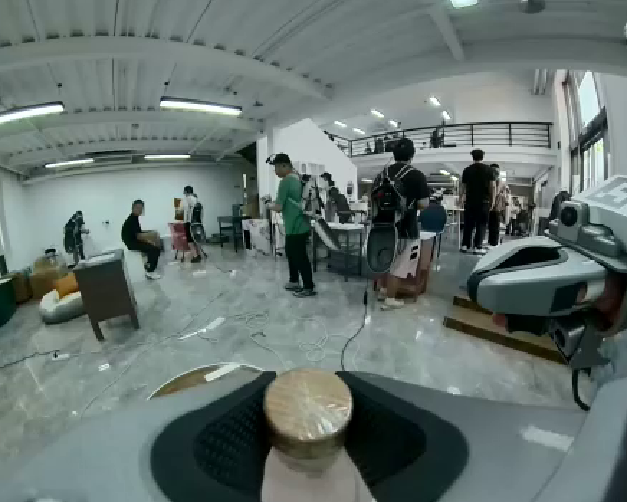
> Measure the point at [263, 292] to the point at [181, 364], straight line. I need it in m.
roughly 1.454 m
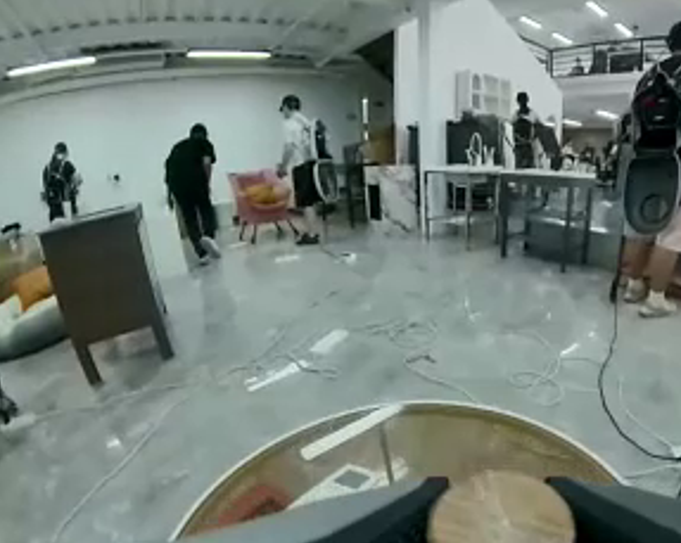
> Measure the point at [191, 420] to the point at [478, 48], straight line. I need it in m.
roughly 5.443 m
